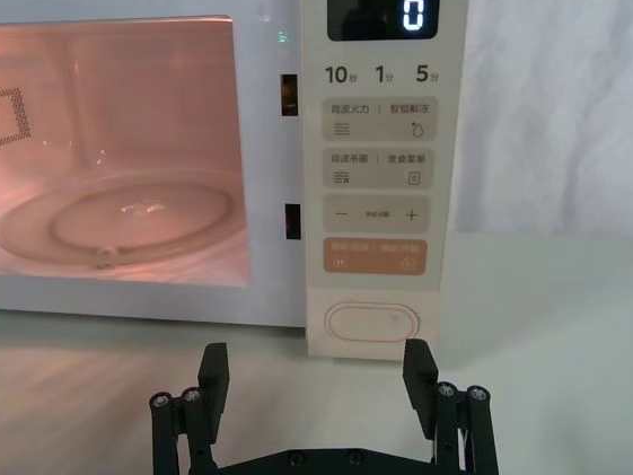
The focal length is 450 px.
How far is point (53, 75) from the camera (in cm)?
49.8
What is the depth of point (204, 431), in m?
0.141
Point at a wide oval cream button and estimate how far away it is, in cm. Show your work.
Position in the image: (352, 322)
Opposite edges: (324, 320), (419, 324)
Size in the image = √((419 - 324)² + (324 - 320)²) = 95 px
Physical size ≈ 5.8 cm
Distance = focal length × physical size / size in the image = 450 × 5.8 / 95 = 27.5 cm
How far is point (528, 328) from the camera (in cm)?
33.2
